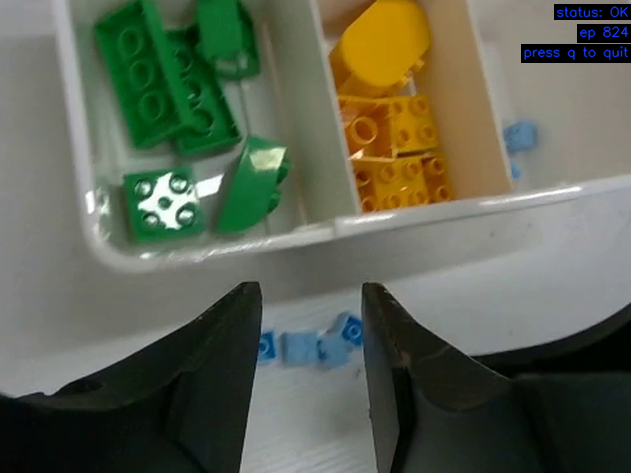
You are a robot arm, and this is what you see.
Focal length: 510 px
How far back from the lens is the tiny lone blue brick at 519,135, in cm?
Roughly 31.6 cm from the viewpoint.
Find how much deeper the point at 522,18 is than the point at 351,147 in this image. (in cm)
7.1 cm more distance.
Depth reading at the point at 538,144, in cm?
Maybe 32.2 cm.
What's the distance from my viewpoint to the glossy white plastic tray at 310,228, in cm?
About 18.6 cm.
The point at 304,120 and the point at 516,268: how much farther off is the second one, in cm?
by 7.3 cm
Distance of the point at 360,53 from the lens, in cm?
I'd estimate 26.3 cm.
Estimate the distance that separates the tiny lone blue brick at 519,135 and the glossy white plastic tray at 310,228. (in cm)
Approximately 19.5 cm.
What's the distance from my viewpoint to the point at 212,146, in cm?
25.1 cm from the camera.
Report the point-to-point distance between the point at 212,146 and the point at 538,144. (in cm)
About 20.8 cm apart.
